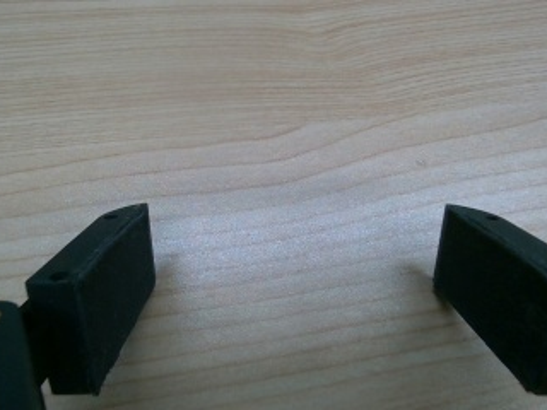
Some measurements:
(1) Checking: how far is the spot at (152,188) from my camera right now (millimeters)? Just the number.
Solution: 121
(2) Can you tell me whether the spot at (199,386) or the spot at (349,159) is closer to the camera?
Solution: spot at (199,386)
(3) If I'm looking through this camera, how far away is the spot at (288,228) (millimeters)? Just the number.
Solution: 117
